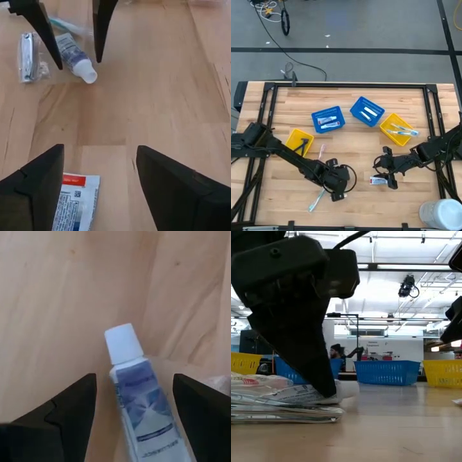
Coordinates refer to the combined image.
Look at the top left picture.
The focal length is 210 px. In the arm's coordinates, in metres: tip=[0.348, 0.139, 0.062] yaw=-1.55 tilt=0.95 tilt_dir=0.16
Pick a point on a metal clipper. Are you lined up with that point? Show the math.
Metal clipper: pixel (29, 56)
Where the gripper would land if lowered vertically: (114, 188)
Gap right in the picture ≈ -0.094 m
Gap up in the picture ≈ 0.163 m
Picture right, in the arm's axes = (cos(yaw), sin(yaw)) = (cos(-1.55), sin(-1.55)) = (0.021, -1.000)
Picture up, in the arm's axes = (-sin(yaw), cos(yaw)) = (1.000, 0.021)
Move = gap right × picture right + gap up × picture up = -0.094 × (0.021, -1.000) + 0.163 × (1.000, 0.021) = (0.161, 0.097) m
Target = tip + move = (0.348, 0.139) + (0.161, 0.097) = (0.509, 0.236) m
Length of the move = √(0.161² + 0.097²) = 0.188 m
Lined up (within 0.02 m)? 0.188 ≥ 0.02, so no
